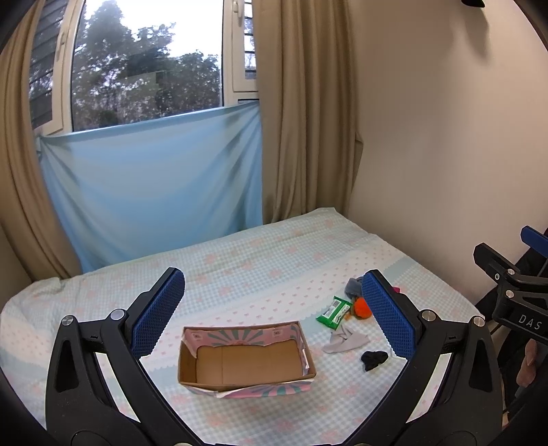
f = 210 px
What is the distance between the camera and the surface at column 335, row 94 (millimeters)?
943
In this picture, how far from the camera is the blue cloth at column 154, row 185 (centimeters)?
93.2
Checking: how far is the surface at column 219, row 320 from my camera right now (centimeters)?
64.4
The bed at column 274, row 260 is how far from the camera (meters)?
0.924
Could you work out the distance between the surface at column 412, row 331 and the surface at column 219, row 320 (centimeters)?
70.6
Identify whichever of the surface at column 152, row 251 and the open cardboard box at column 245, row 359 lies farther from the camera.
surface at column 152, row 251
